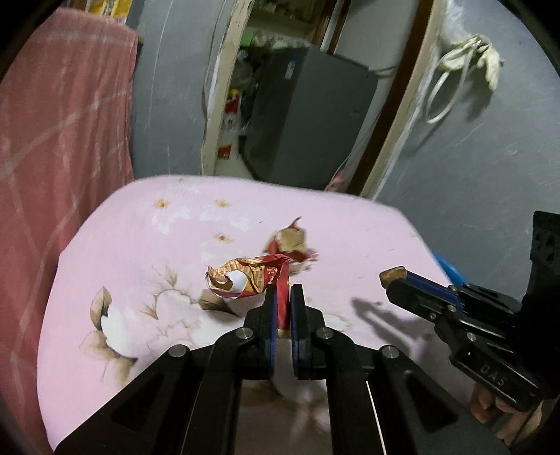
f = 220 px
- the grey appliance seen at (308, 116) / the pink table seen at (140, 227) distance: 38.6in.
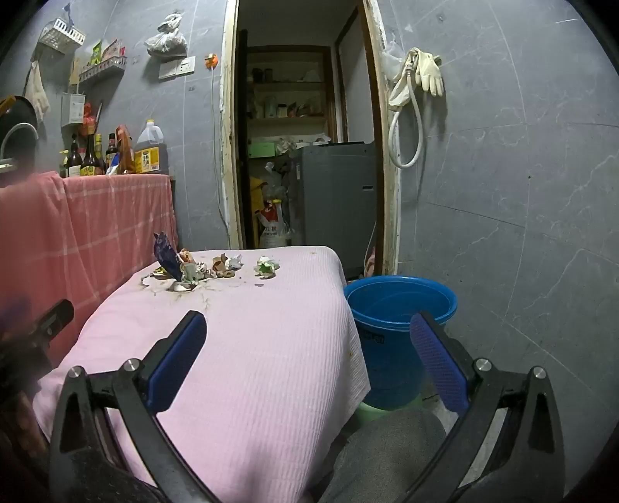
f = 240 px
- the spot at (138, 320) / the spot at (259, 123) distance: 83.6in.
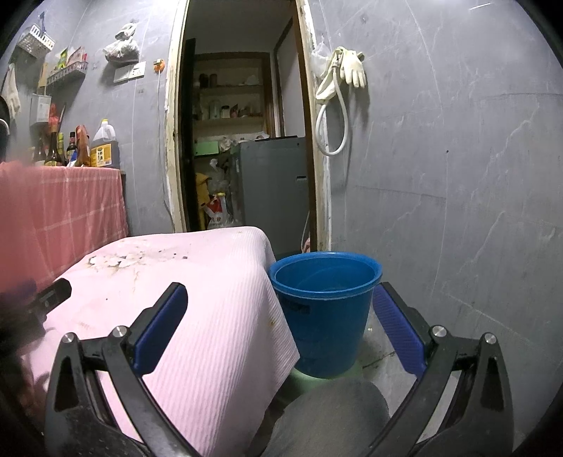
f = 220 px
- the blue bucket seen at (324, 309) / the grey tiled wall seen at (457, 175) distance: 20.6in.
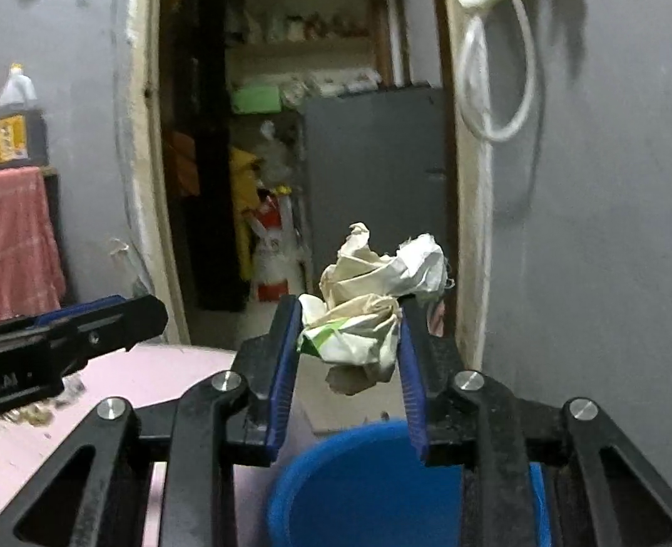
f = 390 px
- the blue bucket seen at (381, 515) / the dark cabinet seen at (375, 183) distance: 35.4in.
